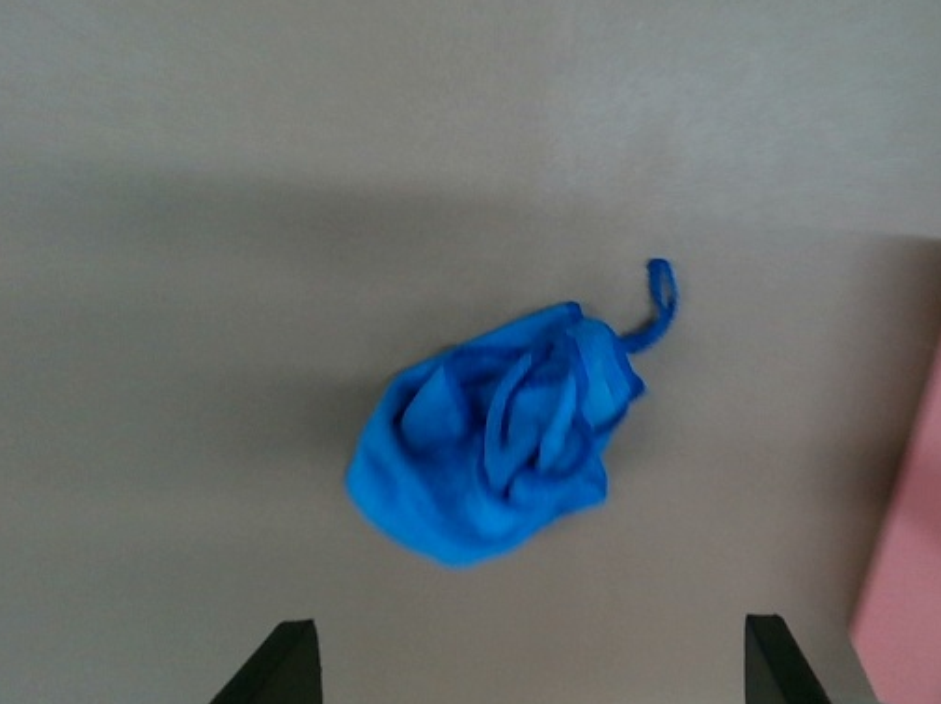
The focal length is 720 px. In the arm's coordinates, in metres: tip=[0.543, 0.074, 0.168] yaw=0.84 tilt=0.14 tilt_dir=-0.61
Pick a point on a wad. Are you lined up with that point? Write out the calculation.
Wad: at (492, 440)
Going straight down, the gripper lands at: (544, 433)
Error right in the image ~ -0.021 m
Error up in the image ~ -0.002 m
Image right, in the arm's axes = (cos(yaw), sin(yaw)) = (cos(0.84), sin(0.84)) = (0.667, 0.745)
Image up, in the arm's axes = (-sin(yaw), cos(yaw)) = (-0.745, 0.667)
Move = error right * image right + error up * image up = -0.021 * (0.667, 0.745) + (-0.002) * (-0.745, 0.667) = (-0.013, -0.017) m
Target = tip + move = (0.543, 0.074) + (-0.013, -0.017) = (0.530, 0.057) m
Length of the move = sqrt((-0.013)**2 + (-0.017)**2) = 0.021 m
Lined up (within 0.02 m)? 0.021 >= 0.02, so no
